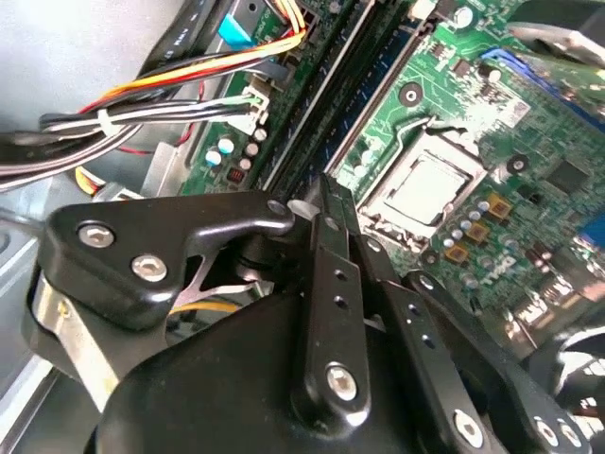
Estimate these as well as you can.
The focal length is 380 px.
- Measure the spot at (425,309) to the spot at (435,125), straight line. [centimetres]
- 12.3cm.
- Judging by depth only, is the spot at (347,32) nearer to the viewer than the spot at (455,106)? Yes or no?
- Yes.
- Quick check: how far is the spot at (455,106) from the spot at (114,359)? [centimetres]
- 18.4cm.
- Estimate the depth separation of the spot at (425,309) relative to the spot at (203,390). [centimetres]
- 3.8cm.
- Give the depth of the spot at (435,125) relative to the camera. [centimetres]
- 19.1cm.
